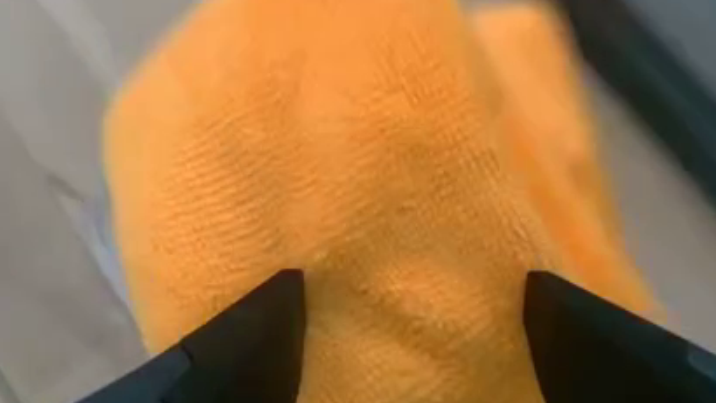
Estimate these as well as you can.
<question>Depth estimate for the spot at [126, 388], please. Measure in inches. Digits only.</question>
<answer>2.5</answer>
<question>does the camera sit more than 2.6in from the orange towel at pixel [337, 154]
True or false?</question>
<answer>true</answer>
<question>Determine whether the spot at [655, 4] is positioned at a distance of less than 20in from the camera. True or false?</question>
<answer>true</answer>
<question>Roughly how far is the spot at [449, 116] from the orange towel at pixel [337, 154] in the actual scene? Measure in inches. Digits only.</question>
<answer>0.9</answer>
<question>I want to know how far the spot at [449, 116] is from the camera. Measure in inches. Digits only.</question>
<answer>4.5</answer>
<question>Where along the depth axis is the spot at [226, 37], counting from the camera? Measure in inches. Digits only.</question>
<answer>5.0</answer>
